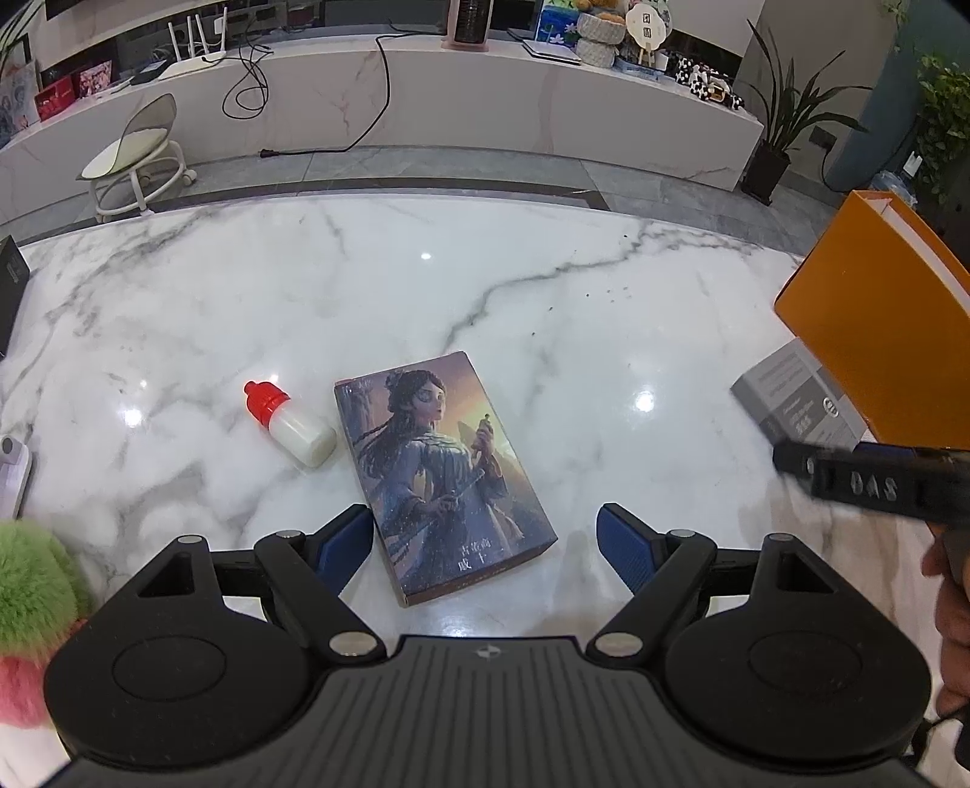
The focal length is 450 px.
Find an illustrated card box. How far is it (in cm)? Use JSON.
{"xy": [459, 515], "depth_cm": 15.3}
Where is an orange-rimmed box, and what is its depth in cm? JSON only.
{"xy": [856, 321], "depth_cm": 23.0}
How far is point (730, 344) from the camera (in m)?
0.261
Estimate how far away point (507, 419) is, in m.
0.206
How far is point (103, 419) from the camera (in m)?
0.170
